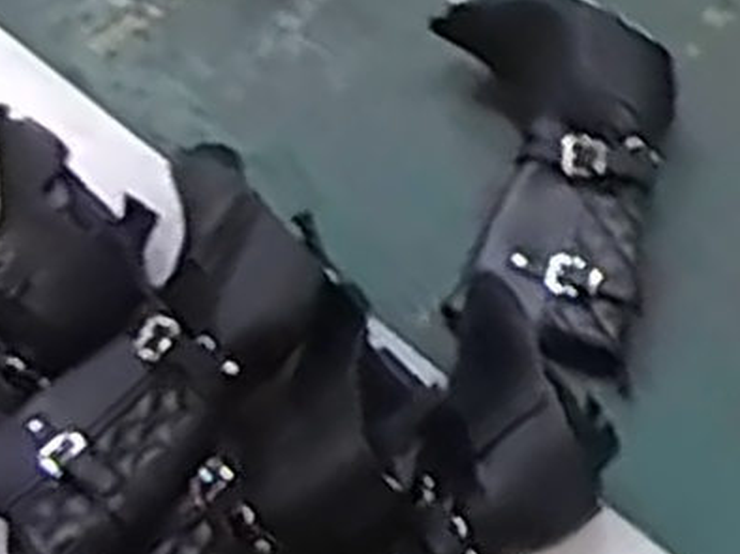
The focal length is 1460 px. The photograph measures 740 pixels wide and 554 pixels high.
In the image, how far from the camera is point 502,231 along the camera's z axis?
772 millimetres

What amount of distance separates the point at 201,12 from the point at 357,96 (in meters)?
0.122

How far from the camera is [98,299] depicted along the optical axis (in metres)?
0.686

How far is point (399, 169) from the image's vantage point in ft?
2.676

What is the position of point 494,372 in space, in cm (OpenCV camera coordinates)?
(5.7, 4.3, 66.4)

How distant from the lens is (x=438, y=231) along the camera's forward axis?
0.789 meters

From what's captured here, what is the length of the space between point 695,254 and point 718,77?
109 millimetres

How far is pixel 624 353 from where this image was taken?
74.3 centimetres

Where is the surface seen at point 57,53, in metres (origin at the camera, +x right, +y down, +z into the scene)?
(-0.188, -0.135, 0.880)

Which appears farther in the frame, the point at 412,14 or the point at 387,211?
the point at 412,14

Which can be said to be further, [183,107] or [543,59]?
[183,107]

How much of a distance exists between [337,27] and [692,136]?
0.741 ft

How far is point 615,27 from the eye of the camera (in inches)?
30.20

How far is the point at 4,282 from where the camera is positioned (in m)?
0.685

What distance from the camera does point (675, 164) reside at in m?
0.840

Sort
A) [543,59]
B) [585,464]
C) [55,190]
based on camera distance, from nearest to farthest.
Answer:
[585,464] < [55,190] < [543,59]

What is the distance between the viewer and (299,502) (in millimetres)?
615

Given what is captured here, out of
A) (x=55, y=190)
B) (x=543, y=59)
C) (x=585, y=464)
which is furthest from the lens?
(x=543, y=59)

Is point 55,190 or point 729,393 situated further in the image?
point 729,393

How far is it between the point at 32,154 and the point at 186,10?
0.233 m

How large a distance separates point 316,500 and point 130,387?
113mm

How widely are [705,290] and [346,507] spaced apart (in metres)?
0.299

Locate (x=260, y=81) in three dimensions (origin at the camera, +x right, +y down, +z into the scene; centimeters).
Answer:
(-6.6, -11.7, 87.1)
